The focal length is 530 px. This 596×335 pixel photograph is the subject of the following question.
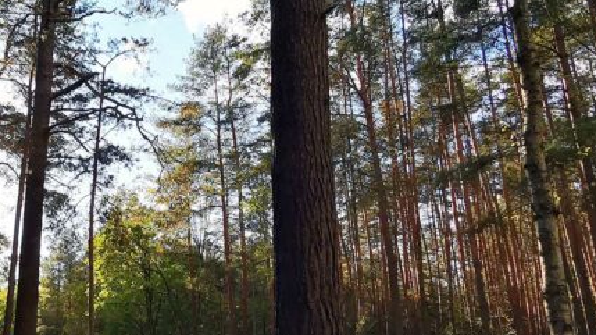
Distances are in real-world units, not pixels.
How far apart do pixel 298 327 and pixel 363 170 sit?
15767mm

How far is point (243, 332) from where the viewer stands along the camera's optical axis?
25470mm

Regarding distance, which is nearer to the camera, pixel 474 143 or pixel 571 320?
pixel 571 320

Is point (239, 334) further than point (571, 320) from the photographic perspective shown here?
Yes

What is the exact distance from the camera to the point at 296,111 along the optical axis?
4.24 m

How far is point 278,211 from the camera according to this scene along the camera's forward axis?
4.04 metres

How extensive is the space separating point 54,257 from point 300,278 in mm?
41565

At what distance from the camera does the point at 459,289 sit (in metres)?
30.8

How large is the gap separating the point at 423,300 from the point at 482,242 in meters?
6.42

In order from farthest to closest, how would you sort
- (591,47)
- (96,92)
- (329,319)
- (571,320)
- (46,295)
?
(46,295), (591,47), (96,92), (571,320), (329,319)

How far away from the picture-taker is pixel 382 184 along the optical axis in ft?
61.6

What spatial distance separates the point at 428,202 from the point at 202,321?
50.2 feet

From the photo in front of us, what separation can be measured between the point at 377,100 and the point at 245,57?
18.9 feet

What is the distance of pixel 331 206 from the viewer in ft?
13.7

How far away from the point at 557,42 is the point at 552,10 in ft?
7.96

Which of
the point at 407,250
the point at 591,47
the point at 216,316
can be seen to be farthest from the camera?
the point at 216,316

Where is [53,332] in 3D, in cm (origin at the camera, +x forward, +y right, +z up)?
(3951, -2000, -1349)

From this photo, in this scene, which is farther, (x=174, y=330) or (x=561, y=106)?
(x=174, y=330)

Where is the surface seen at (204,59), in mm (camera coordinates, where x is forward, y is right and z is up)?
(23342, -4353, 4743)

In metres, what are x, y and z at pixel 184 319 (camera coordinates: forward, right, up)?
(29.52, -6.78, -8.77)

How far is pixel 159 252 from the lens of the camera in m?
20.8

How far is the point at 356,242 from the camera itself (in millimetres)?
24897

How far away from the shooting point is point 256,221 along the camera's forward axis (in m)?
26.2
